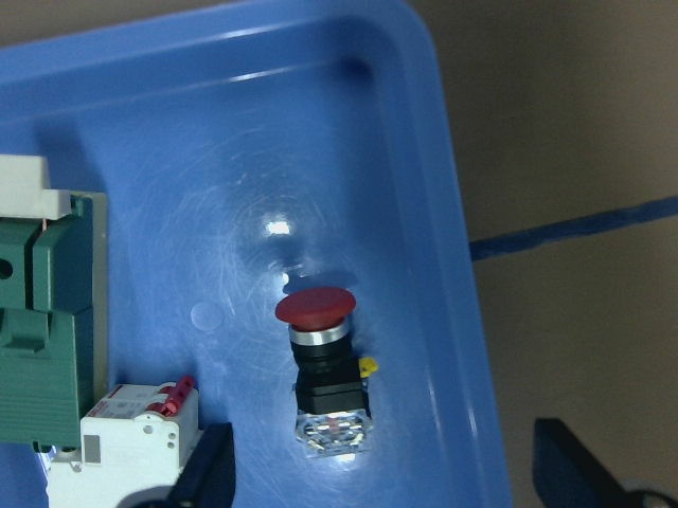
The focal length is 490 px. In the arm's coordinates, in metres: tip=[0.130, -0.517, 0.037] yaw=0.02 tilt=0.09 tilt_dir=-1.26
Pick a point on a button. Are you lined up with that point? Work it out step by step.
Button: at (323, 365)
Where the gripper would land: (367, 366)
Offset right in the picture ≈ -0.019 m
Offset up in the picture ≈ 0.006 m
Picture right, in the arm's axes = (cos(yaw), sin(yaw)) = (cos(0.02), sin(0.02)) = (1.000, 0.020)
Picture up, in the arm's axes = (-sin(yaw), cos(yaw)) = (-0.020, 1.000)
Move = offset right * picture right + offset up * picture up = -0.019 * (1.000, 0.020) + 0.006 * (-0.020, 1.000) = (-0.019, 0.006) m
New position = tip + move = (0.130, -0.517) + (-0.019, 0.006) = (0.111, -0.511) m
Length of the move = sqrt((-0.019)^2 + 0.006^2) = 0.01992 m
Lined up (within 0.02 m)? 0.01992 < 0.02, so yes
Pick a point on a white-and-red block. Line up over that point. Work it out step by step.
White-and-red block: at (127, 437)
Where the gripper would land: (367, 366)
Offset right in the picture ≈ -0.096 m
Offset up in the picture ≈ -0.020 m
Picture right, in the arm's axes = (cos(yaw), sin(yaw)) = (cos(0.02), sin(0.02)) = (1.000, 0.020)
Picture up, in the arm's axes = (-sin(yaw), cos(yaw)) = (-0.020, 1.000)
Move = offset right * picture right + offset up * picture up = -0.096 * (1.000, 0.020) + (-0.020) * (-0.020, 1.000) = (-0.096, -0.022) m
New position = tip + move = (0.130, -0.517) + (-0.096, -0.022) = (0.034, -0.539) m
Length of the move = sqrt((-0.096)^2 + (-0.022)^2) = 0.098 m
Lined up to begin with (within 0.02 m)? 0.098 >= 0.02, so no
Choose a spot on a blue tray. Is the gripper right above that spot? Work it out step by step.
Blue tray: at (264, 158)
Where the gripper would land: (367, 366)
Offset right in the picture ≈ -0.042 m
Offset up in the picture ≈ 0.089 m
Picture right, in the arm's axes = (cos(yaw), sin(yaw)) = (cos(0.02), sin(0.02)) = (1.000, 0.020)
Picture up, in the arm's axes = (-sin(yaw), cos(yaw)) = (-0.020, 1.000)
Move = offset right * picture right + offset up * picture up = -0.042 * (1.000, 0.020) + 0.089 * (-0.020, 1.000) = (-0.044, 0.088) m
New position = tip + move = (0.130, -0.517) + (-0.044, 0.088) = (0.086, -0.429) m
Length of the move = sqrt((-0.044)^2 + 0.088^2) = 0.098 m
Lined up (within 0.02 m)? 0.098 >= 0.02, so no
